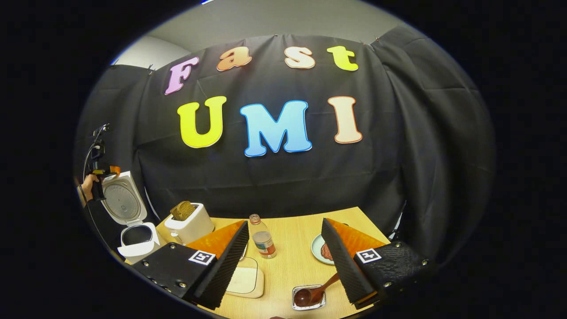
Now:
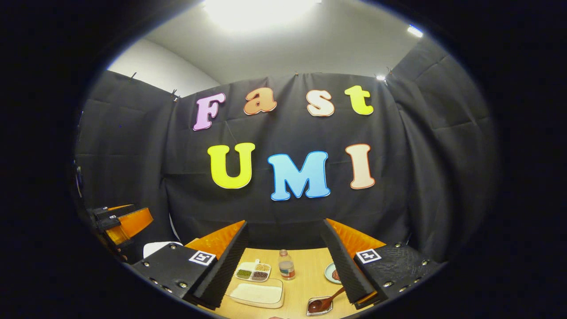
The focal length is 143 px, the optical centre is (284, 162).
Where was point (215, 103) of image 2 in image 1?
[188, 66]
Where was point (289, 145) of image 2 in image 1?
[264, 96]
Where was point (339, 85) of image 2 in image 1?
[321, 45]
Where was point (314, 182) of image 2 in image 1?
[293, 134]
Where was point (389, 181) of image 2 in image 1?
[378, 138]
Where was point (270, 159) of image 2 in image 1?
[242, 110]
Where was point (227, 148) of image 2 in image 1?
[196, 104]
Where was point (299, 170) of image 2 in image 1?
[276, 120]
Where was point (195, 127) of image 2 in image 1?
[166, 92]
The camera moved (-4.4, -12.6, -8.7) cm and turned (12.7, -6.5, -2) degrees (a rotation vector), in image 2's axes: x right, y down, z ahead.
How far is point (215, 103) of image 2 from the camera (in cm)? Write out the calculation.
In image 1: (188, 66)
Lens distortion: too large to triangulate
Depth ≈ 89.4 cm
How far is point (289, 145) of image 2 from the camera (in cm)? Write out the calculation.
In image 1: (264, 96)
Lens distortion: too large to triangulate
Depth ≈ 85.0 cm
